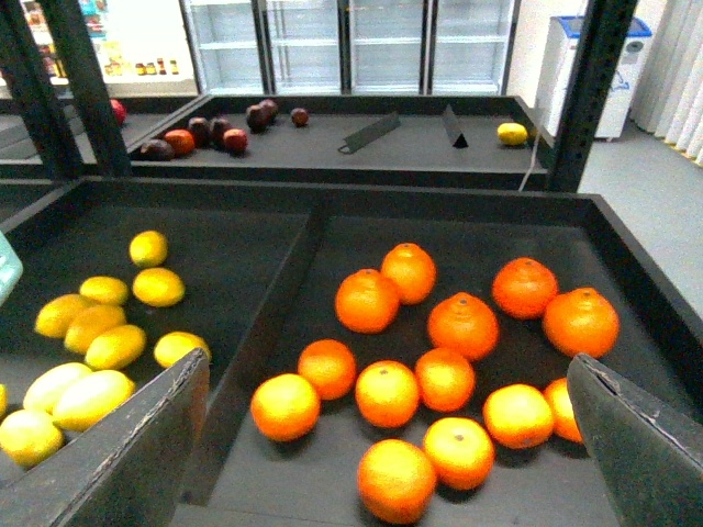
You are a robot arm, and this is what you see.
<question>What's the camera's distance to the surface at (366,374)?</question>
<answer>I'd say 54.1 centimetres.</answer>
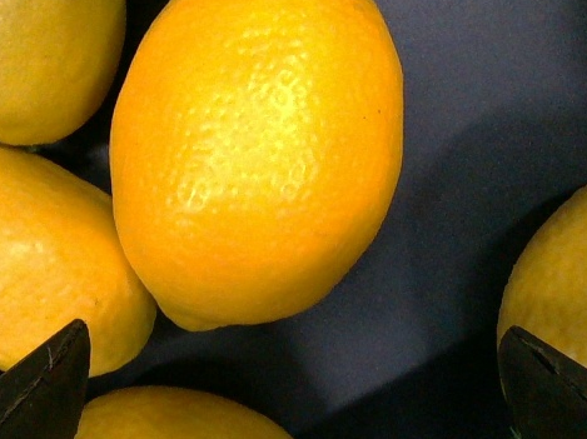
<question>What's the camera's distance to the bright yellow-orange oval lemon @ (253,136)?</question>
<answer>I'd say 8.7 centimetres.</answer>
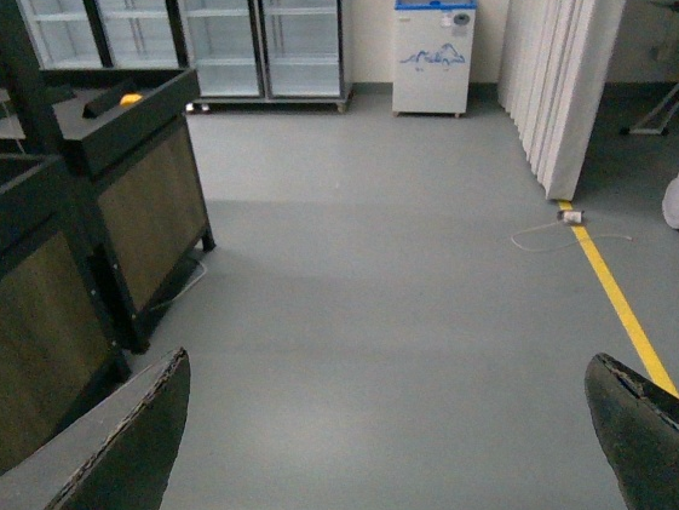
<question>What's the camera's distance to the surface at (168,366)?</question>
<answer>I'd say 9.0 centimetres.</answer>
